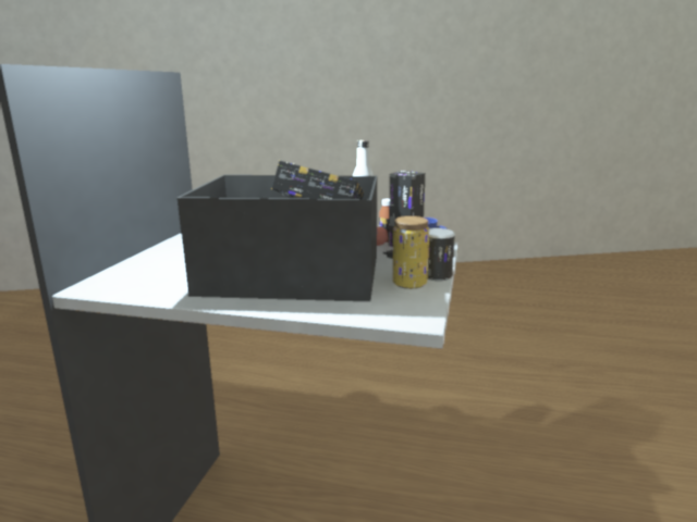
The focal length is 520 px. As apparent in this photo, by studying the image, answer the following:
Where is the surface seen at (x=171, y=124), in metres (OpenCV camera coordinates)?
(-0.527, -0.407, 1.552)

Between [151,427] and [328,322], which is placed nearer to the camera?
[328,322]

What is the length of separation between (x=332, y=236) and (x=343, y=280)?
0.318ft

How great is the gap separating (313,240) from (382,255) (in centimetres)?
37.9

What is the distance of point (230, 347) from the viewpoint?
285.6cm

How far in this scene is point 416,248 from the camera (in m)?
1.14

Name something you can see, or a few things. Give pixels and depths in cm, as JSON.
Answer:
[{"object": "jar", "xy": [411, 252], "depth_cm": 114.1}, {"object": "box", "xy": [405, 197], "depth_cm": 140.9}, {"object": "can", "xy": [440, 255], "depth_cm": 119.6}]

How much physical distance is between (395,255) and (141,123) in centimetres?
79.8

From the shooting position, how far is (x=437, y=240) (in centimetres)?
118.7

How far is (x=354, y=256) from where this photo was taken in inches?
42.37

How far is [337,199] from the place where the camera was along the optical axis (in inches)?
41.02

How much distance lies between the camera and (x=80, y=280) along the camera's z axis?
1231mm

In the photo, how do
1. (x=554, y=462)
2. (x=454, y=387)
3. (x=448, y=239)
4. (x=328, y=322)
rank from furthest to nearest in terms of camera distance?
1. (x=454, y=387)
2. (x=554, y=462)
3. (x=448, y=239)
4. (x=328, y=322)

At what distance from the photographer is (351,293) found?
1.10 metres

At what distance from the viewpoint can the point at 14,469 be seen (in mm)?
1951

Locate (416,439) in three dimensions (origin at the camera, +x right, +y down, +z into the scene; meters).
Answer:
(0.274, 0.720, 2.095)

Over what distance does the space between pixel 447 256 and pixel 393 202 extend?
0.30 meters

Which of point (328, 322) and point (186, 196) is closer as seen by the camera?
point (328, 322)
